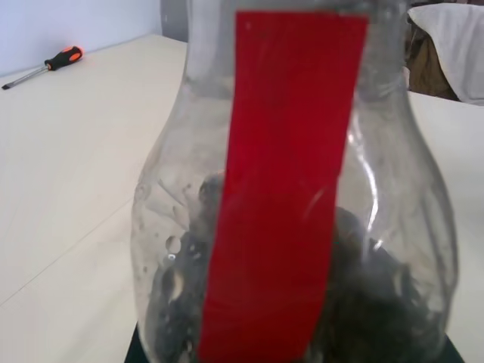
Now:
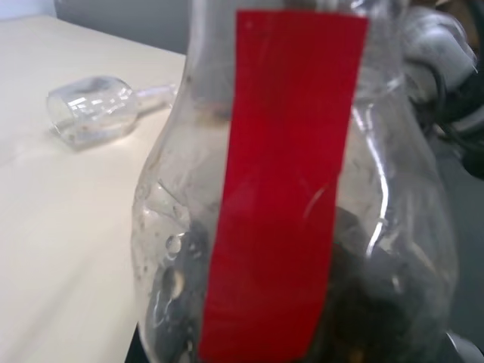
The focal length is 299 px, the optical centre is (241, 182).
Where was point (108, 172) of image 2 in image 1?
hidden
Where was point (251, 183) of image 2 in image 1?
moved
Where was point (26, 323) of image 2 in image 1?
hidden
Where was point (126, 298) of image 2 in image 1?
hidden
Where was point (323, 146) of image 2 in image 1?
on the gripper
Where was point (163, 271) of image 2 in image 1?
on the gripper
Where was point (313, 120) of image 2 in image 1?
on the gripper
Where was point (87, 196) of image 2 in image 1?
hidden
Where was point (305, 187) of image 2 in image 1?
on the gripper
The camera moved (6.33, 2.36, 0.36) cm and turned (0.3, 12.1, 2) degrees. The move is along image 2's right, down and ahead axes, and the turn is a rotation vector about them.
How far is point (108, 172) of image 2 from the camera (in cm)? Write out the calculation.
In image 1: hidden, so can't triangulate
Depth ≈ 31.6 cm
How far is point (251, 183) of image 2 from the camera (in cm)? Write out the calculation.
In image 1: it moved, so can't triangulate
Depth ≈ 6.1 cm
